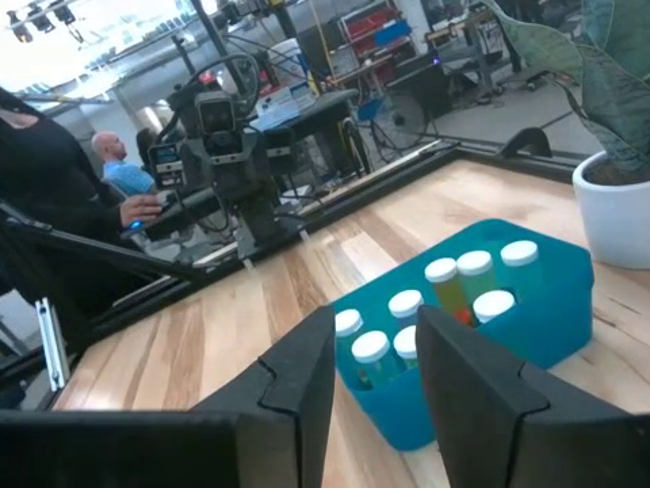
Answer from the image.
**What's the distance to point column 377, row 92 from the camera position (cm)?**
409.9 centimetres

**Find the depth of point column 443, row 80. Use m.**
4.202 metres

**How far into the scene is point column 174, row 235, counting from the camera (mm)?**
1287 millimetres

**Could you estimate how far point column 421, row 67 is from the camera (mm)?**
4116 millimetres

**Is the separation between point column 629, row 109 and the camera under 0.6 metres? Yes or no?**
yes

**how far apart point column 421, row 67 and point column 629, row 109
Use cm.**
416.6 centimetres

